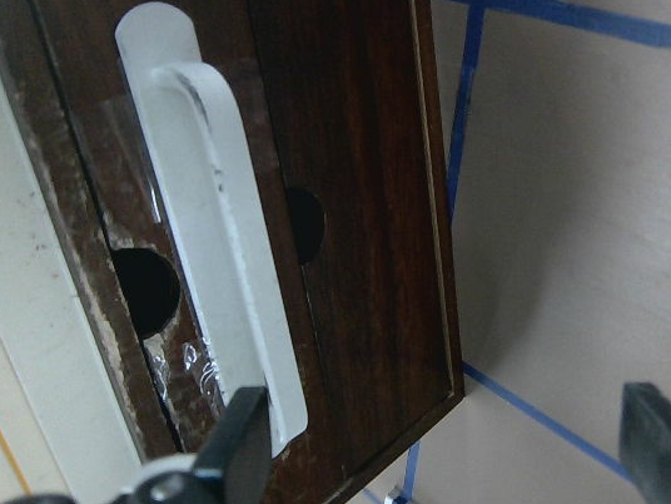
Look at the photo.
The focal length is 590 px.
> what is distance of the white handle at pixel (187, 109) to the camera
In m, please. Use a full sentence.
The white handle at pixel (187, 109) sits 0.198m from the camera.
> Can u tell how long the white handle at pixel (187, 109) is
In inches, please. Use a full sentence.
Measured along its longest side, the white handle at pixel (187, 109) is about 7.1in.
